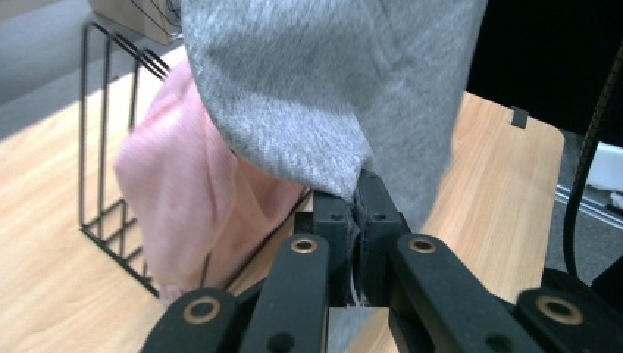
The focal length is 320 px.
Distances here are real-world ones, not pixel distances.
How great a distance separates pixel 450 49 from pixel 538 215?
0.33 metres

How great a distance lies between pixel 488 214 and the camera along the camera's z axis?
1.226 feet

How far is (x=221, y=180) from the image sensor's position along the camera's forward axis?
0.18 metres

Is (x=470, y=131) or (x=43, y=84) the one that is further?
(x=43, y=84)

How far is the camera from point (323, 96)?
0.11 meters

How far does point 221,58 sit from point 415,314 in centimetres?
8.3

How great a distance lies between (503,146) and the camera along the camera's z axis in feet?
1.47

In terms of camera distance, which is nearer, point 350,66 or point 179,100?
point 350,66

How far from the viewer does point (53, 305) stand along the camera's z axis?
0.28m

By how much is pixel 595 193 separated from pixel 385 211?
1553 millimetres

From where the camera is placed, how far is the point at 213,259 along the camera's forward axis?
0.25 meters

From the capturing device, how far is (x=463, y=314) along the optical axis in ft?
0.17

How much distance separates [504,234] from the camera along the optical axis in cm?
35.7

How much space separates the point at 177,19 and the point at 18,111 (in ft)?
2.78

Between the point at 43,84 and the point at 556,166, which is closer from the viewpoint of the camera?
the point at 556,166

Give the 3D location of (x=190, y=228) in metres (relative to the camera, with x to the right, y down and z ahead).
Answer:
(-0.075, 0.032, 0.195)

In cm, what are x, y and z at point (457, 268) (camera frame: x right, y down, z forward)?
(2.9, 1.8, 6.4)

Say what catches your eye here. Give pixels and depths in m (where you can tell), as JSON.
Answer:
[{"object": "grey cloth", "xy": [316, 81], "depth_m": 0.107}, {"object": "pink cloth", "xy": [182, 199], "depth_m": 0.187}, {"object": "black wire rack", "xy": [110, 147]}]
